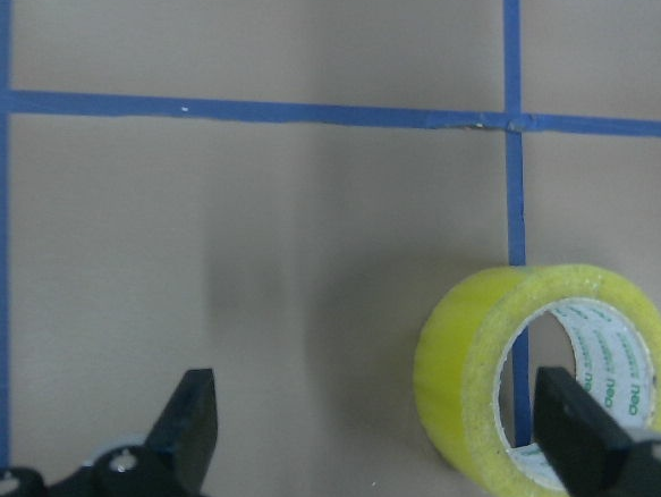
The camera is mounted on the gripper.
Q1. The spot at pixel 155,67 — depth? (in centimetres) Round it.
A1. 24cm

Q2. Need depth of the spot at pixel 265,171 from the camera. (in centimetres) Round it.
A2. 25cm

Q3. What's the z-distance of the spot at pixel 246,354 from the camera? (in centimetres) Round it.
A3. 24cm

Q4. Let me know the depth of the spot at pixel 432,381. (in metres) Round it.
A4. 0.24m

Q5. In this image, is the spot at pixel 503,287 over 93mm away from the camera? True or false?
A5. true

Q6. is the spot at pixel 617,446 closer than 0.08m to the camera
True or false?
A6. false

